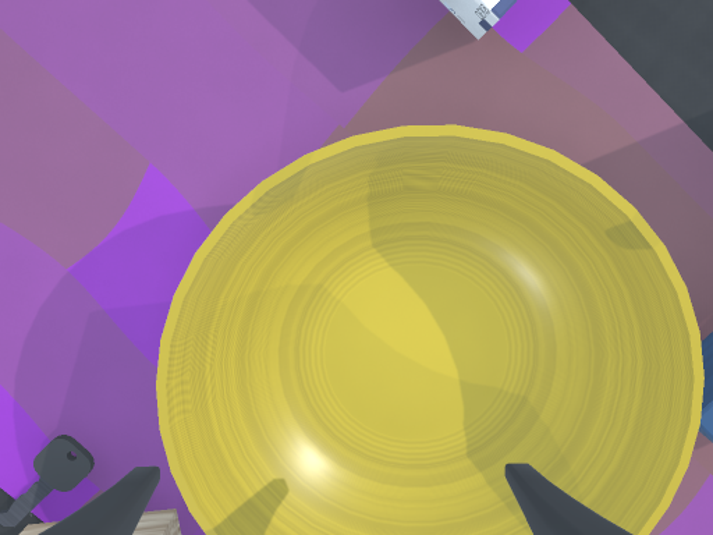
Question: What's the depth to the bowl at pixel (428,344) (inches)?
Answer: 9.1 in.

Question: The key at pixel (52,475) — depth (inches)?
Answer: 9.6 in.

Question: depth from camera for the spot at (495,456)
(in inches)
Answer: 9.2 in.

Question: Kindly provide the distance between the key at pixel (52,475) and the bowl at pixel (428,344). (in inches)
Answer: 6.1 in.

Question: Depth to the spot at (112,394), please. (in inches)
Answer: 9.5 in.

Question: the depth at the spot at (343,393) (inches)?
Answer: 9.3 in.

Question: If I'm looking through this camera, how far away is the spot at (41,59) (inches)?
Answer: 8.6 in.

